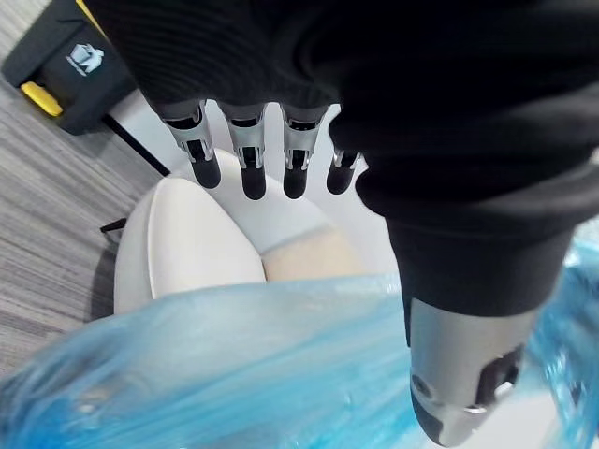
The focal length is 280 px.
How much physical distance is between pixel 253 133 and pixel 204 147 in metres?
0.027

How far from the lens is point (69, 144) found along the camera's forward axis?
955 millimetres

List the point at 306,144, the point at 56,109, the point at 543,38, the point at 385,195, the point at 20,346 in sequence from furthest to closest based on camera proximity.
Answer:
1. the point at 56,109
2. the point at 20,346
3. the point at 306,144
4. the point at 385,195
5. the point at 543,38

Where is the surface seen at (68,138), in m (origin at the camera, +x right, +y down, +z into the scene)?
(-0.807, -0.316, 0.963)

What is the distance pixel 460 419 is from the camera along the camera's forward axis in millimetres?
85

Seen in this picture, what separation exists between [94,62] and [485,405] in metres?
1.216

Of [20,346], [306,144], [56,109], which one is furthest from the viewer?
[56,109]

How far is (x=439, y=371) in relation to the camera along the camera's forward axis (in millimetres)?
78

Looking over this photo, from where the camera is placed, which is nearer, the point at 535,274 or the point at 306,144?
the point at 535,274

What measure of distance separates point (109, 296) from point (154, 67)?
0.953 m

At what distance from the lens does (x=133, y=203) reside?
1096 millimetres

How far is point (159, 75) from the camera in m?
0.070

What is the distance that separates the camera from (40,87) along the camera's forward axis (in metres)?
0.907

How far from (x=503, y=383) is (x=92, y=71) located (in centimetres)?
123.3

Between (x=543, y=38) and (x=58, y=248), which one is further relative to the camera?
(x=58, y=248)

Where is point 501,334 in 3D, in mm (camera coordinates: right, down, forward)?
(44, 23, 64)

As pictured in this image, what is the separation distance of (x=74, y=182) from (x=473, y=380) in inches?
45.40

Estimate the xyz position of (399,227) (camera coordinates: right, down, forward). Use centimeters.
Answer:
(2.0, -0.1, 6.2)

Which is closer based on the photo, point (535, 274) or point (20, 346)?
point (535, 274)

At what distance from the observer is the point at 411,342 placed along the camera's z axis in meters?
0.082

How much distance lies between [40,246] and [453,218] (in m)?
0.978

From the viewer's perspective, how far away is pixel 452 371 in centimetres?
7.6

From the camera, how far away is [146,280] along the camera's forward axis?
1.948 feet
